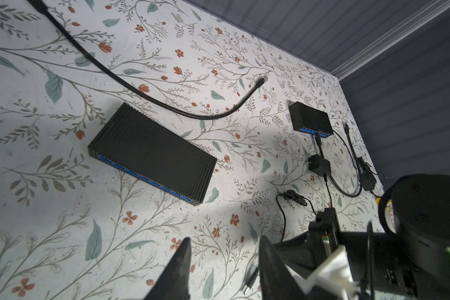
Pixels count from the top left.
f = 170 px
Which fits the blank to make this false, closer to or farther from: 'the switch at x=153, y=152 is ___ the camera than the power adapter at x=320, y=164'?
Farther from
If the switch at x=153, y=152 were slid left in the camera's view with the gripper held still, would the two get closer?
No
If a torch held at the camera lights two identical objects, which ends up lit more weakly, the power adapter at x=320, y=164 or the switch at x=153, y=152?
The power adapter
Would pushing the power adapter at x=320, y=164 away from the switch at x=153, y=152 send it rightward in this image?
Yes
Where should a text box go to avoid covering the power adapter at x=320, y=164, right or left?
Left
